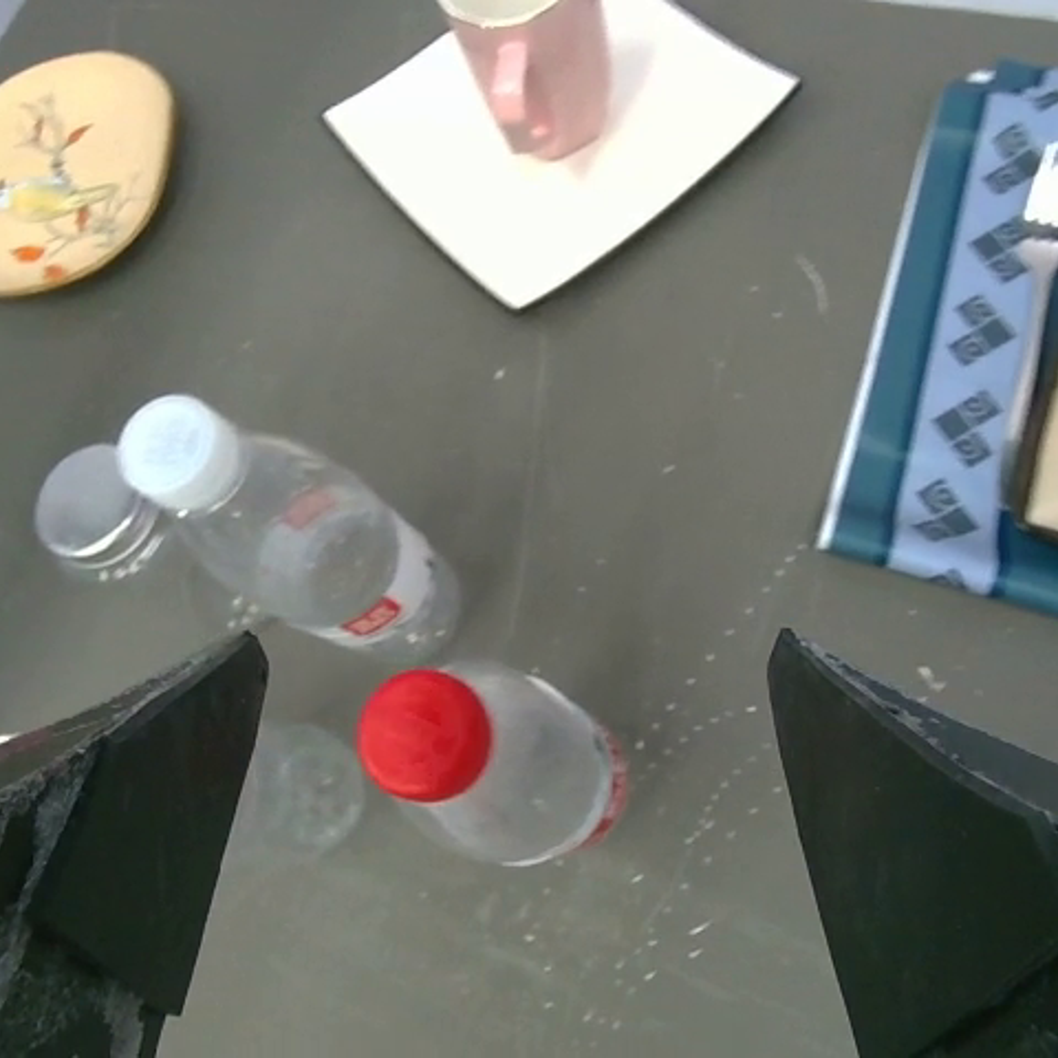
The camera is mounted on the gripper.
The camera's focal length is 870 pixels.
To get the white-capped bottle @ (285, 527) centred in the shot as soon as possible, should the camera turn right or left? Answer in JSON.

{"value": "left"}

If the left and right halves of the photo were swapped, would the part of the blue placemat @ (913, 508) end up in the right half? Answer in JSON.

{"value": "no"}

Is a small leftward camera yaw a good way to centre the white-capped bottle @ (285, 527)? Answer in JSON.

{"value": "yes"}

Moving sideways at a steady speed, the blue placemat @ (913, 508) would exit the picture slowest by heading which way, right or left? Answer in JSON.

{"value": "left"}

